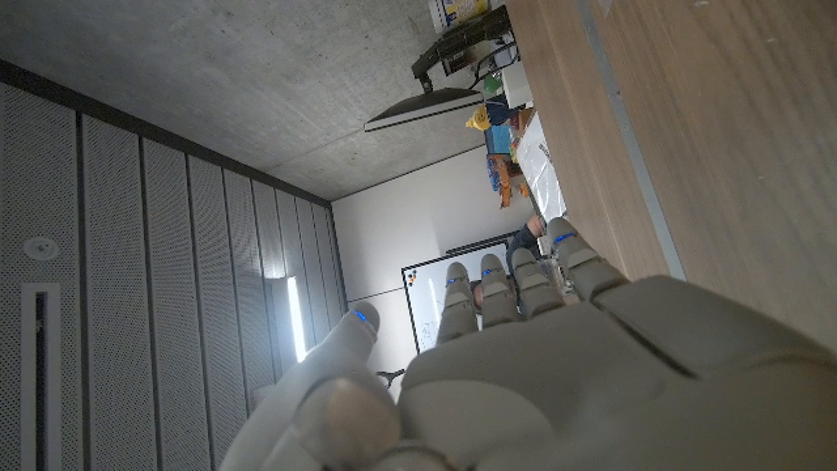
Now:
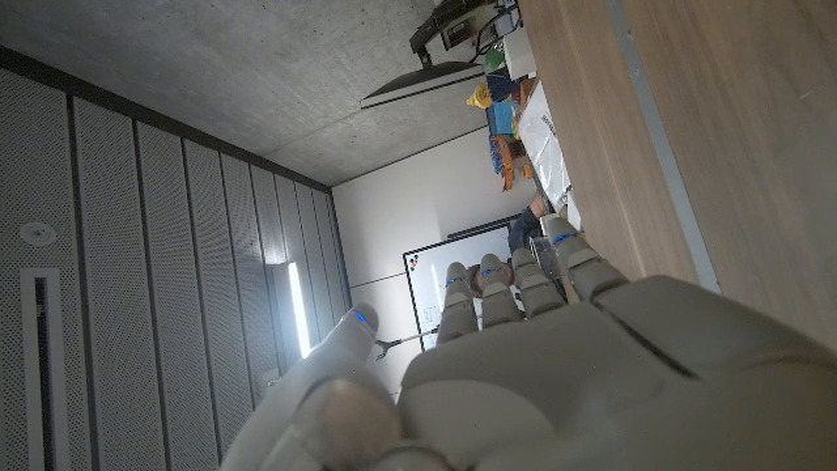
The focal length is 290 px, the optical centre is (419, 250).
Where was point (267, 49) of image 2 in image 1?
[273, 71]
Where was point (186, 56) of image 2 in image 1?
[194, 77]
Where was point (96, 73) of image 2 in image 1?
[106, 92]
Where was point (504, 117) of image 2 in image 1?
[501, 138]
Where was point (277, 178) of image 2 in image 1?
[278, 193]
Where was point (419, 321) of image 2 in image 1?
[417, 338]
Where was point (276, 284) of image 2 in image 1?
[274, 298]
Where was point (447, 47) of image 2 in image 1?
[448, 73]
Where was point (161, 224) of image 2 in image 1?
[163, 238]
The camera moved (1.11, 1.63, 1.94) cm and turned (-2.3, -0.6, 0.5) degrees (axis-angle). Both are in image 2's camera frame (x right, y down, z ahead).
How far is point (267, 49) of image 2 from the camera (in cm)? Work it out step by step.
In image 1: (273, 71)
Lens distortion: small, but non-square pixels can throw off triangulation
Estimated depth ≈ 123.2 cm
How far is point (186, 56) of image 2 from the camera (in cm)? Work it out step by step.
In image 1: (194, 77)
Lens distortion: small, but non-square pixels can throw off triangulation
Estimated depth ≈ 117.5 cm
